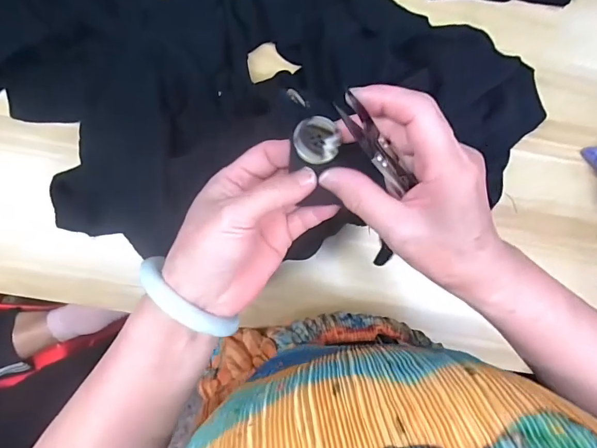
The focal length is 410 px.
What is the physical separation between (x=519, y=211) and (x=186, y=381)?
0.527 metres

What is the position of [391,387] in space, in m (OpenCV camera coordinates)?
(0.049, 0.086, 0.219)

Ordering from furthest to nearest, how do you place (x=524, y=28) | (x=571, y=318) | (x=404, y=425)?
(x=524, y=28), (x=571, y=318), (x=404, y=425)

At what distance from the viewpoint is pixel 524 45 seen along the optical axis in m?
0.604

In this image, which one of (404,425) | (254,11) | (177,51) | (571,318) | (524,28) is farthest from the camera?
(524,28)

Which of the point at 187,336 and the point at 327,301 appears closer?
the point at 187,336

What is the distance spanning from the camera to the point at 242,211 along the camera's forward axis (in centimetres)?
22.7

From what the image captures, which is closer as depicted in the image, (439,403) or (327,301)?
(439,403)

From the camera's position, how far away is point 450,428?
19.0 cm

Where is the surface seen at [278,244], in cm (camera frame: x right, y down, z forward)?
(-1.3, 1.4, 27.0)

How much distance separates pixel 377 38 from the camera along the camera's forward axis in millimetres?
468

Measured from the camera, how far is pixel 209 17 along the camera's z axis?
0.508 m

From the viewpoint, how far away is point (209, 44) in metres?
0.488

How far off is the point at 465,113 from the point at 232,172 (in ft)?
1.083

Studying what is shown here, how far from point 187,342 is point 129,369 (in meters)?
0.036

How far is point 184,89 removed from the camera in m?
0.478

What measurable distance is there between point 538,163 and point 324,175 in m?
0.503

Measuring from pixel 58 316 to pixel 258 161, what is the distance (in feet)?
2.059

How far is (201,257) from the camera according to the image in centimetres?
22.2

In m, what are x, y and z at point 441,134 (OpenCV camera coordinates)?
(0.070, -0.044, 0.203)

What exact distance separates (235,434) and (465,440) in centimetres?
11.2

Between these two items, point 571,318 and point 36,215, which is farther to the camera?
point 36,215

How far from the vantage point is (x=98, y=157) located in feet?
1.689
